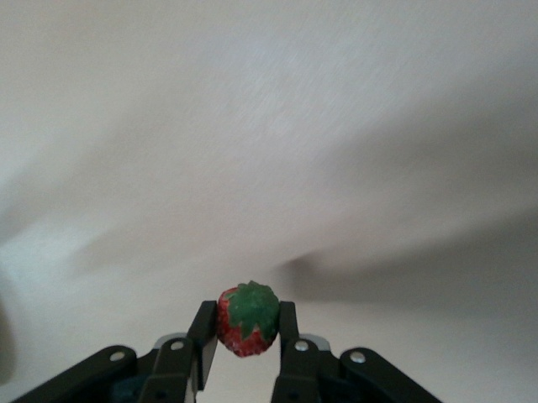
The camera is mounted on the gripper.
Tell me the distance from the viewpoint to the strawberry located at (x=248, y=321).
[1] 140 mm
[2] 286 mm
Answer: [1]
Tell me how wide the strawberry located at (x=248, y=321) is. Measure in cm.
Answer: 2.7 cm
